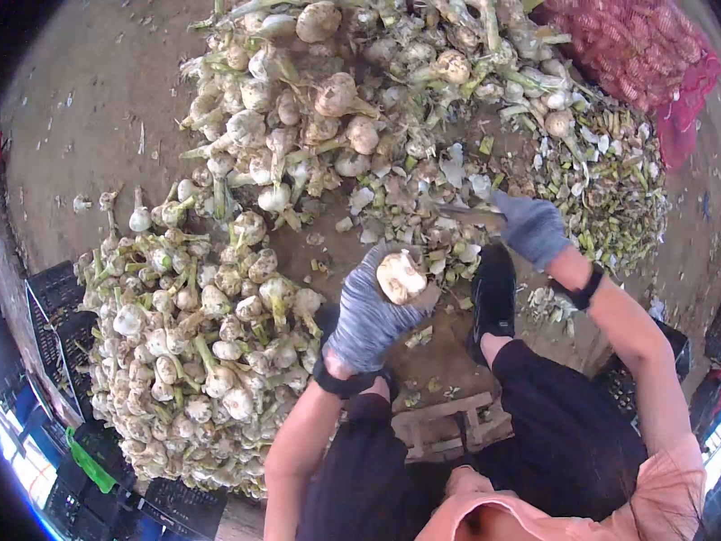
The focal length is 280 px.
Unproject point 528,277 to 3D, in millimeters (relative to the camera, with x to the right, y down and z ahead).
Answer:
(348, 14, 504)

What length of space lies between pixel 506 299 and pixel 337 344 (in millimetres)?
341

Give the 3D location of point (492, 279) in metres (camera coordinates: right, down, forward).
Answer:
(0.240, 0.015, 0.467)

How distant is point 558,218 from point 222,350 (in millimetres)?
567

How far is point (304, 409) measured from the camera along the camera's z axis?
0.29 metres

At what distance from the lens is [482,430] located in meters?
0.55

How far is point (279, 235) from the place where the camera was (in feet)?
1.63

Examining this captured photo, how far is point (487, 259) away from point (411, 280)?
0.932 feet

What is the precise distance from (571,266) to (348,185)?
0.37m

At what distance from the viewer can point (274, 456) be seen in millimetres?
276

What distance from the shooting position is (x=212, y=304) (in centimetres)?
44.1

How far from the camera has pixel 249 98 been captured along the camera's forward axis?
33.0 centimetres

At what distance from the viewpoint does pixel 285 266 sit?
0.51m

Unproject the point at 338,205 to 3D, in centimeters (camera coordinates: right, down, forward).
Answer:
(-4.0, -11.2, 47.4)

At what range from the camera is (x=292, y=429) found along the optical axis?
11.06 inches

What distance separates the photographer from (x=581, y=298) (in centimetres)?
27.7
